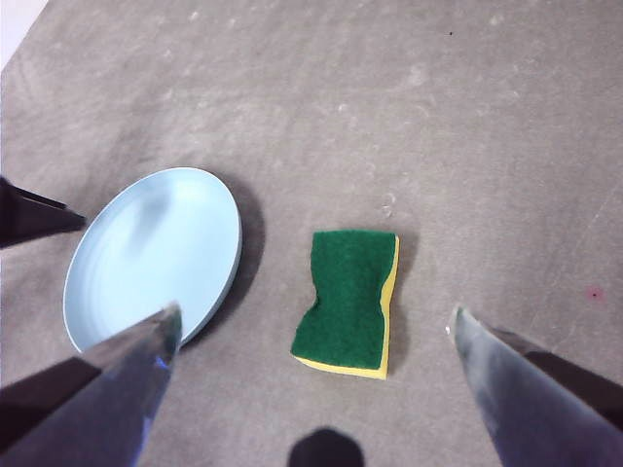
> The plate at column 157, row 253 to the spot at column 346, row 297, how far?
about 22.7 cm
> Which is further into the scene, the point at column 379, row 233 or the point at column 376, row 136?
the point at column 376, row 136
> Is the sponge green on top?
Yes, it's green.
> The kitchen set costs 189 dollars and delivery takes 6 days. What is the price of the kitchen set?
189 dollars
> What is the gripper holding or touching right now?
The gripper isn't holding or touching anything.
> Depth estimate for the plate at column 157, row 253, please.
about 44.6 cm
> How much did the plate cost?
The photo can't tell.
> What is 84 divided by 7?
84 divided by 7 is 12.
